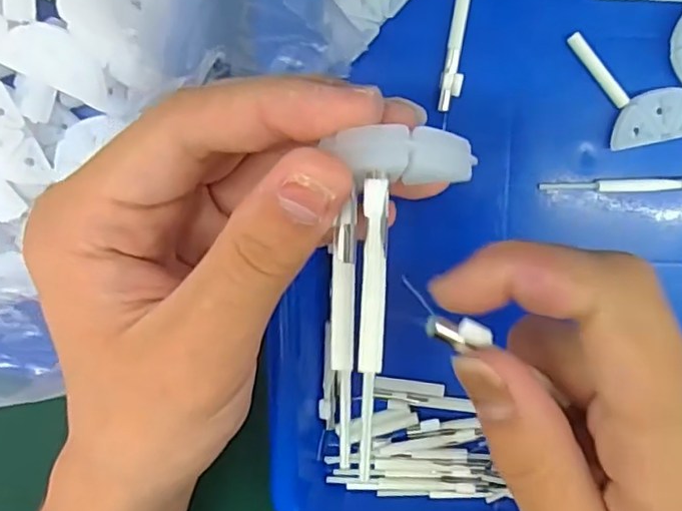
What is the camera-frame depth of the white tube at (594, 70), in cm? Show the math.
Edge pixels: (570, 34), (625, 106)
Real size across the view ≈ 3.5 cm
Size in the image = √((625 - 570)² + (106 - 34)²) = 91 px
Focal length ≈ 600 px
Depth = focal length · real size / size in the image = 600 · 3.5 / 91 = 23.1 cm
